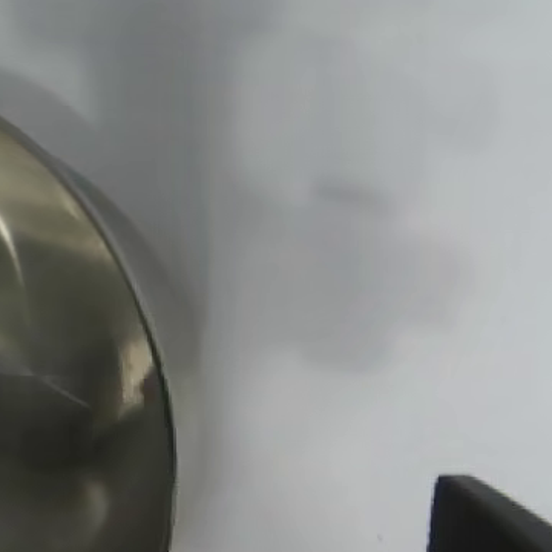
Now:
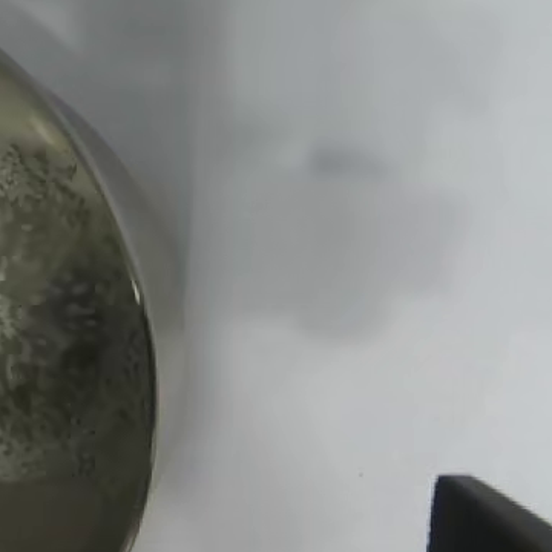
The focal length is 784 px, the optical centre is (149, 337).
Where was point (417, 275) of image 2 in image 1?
[431, 337]
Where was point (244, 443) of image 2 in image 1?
[264, 504]
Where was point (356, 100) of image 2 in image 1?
[365, 169]
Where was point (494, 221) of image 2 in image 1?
[505, 284]
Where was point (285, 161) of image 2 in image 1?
[298, 228]
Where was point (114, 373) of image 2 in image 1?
[134, 434]
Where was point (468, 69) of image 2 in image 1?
[473, 139]
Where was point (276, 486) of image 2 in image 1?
[298, 547]
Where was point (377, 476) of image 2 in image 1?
[399, 536]
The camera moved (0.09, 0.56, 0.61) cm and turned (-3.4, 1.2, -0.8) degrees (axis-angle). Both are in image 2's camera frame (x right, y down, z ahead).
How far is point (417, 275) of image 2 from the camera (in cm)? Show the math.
In image 1: (431, 337)
Lens distortion: small
Without the rotation = (431, 337) rotated by (3.4, -1.2, 0.8) degrees = (413, 294)
Parallax in y = 294 - 275 = 19 px
Pixels from centre = 294 - 337 = -43 px
Depth = (focal length * move down - pixels from centre * move ahead) / parallax = (784 * 0.56 - (-43) * 0.61) / 19 = (439.04 - (-26.23)) / 19 = 465.27 / 19 = 24.5 cm
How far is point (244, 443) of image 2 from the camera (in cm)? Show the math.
In image 1: (264, 504)
Lens distortion: small
Without the rotation = (264, 504) rotated by (3.4, -1.2, 0.8) degrees = (244, 457)
Parallax in y = 457 - 443 = 14 px
Pixels from centre = 457 - 337 = 120 px
Depth = (focal length * move down - pixels from centre * move ahead) / parallax = (784 * 0.56 - 120 * 0.61) / 14 = (439.04 - 73.2) / 14 = 365.84 / 14 = 26.1 cm
